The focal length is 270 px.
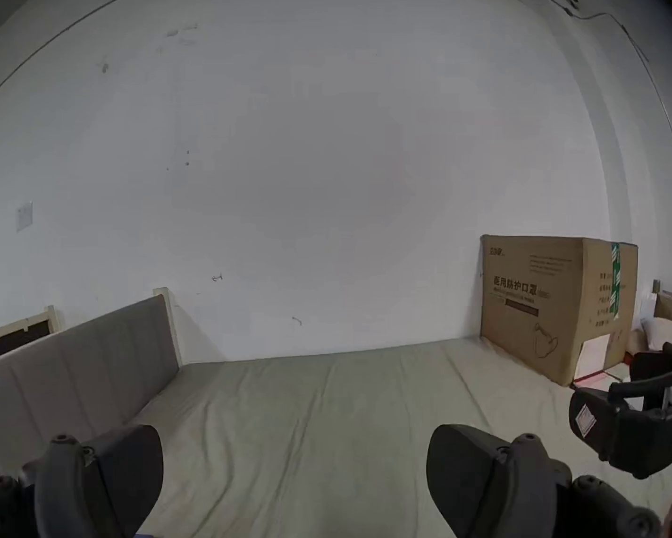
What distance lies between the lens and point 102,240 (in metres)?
1.002

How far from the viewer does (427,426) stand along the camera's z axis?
23.38 inches

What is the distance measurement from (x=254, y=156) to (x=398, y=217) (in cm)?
66.9

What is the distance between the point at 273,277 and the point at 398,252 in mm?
550

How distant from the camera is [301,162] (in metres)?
1.090

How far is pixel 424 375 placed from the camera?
0.874m

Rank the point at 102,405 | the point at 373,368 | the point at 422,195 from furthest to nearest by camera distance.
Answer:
the point at 422,195
the point at 373,368
the point at 102,405

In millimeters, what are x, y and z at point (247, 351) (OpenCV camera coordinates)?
(-399, 369, 1124)

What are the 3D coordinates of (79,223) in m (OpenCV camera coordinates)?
(-1.332, -0.307, 0.973)

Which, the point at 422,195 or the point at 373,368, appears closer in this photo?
the point at 373,368

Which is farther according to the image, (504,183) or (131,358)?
(504,183)

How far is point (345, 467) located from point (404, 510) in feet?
0.558

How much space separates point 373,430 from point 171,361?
89.3 cm

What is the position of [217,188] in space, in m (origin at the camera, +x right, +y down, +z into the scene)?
(-0.498, -0.362, 1.060)

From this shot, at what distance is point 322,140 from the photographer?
1.090 m

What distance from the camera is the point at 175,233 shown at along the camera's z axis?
41.42 inches

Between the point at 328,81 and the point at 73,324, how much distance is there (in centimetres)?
186.9

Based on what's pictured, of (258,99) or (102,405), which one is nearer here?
(102,405)

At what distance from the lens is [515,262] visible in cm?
98.5

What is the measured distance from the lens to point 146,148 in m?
0.999

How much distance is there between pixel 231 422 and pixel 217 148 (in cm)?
109.0

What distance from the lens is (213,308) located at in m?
1.095

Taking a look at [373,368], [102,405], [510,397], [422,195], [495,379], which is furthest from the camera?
[422,195]
